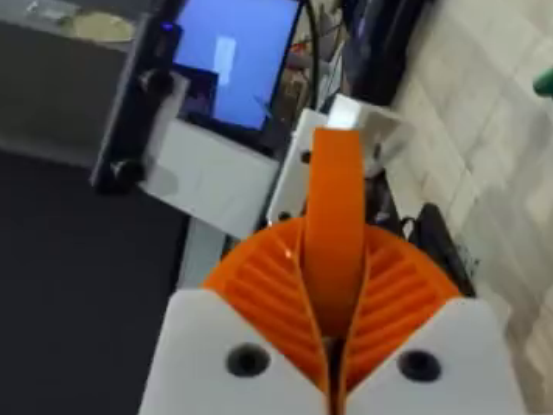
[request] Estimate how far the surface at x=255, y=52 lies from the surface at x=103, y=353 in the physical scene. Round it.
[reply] 1.71m
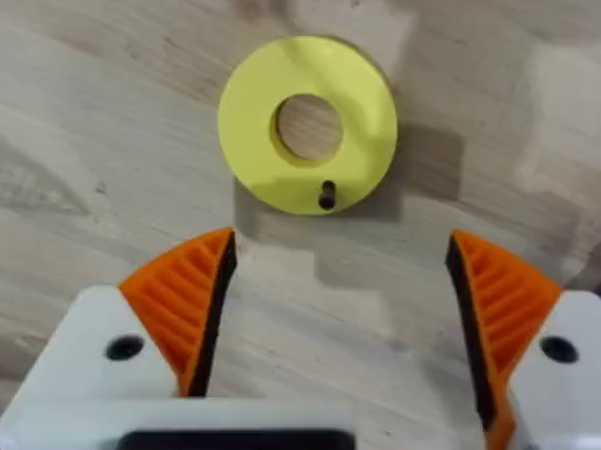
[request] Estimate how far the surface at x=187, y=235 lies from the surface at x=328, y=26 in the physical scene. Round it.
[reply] 0.14m
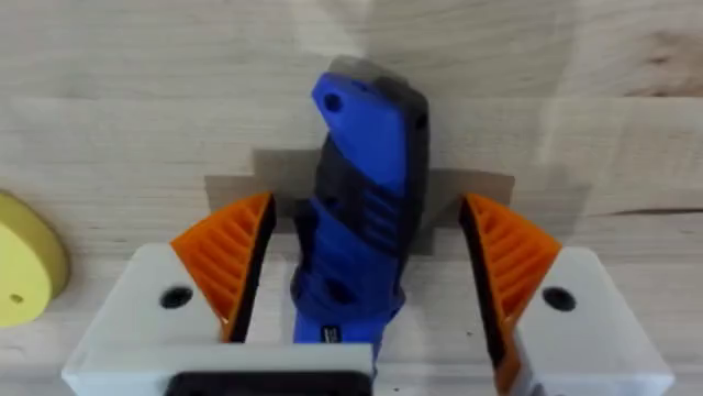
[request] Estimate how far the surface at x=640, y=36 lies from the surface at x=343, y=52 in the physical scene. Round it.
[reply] 0.13m
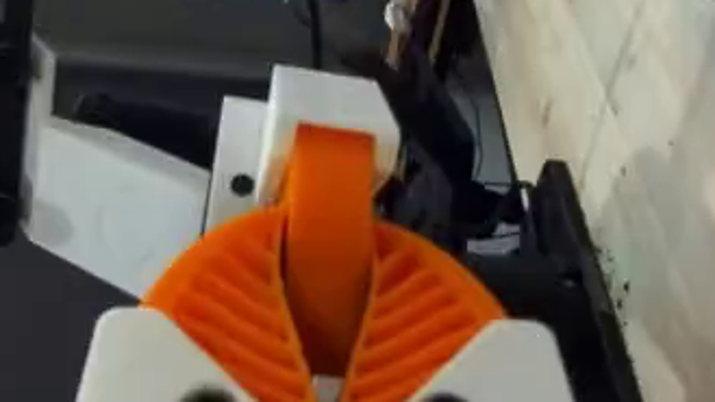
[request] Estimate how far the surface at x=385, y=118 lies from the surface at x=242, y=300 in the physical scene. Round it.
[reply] 0.12m
